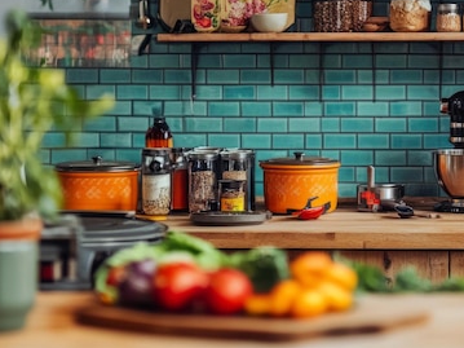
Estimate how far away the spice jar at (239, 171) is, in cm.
501.2
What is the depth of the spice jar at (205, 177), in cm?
499.2
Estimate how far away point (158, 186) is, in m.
4.906
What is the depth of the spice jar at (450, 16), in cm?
519.1
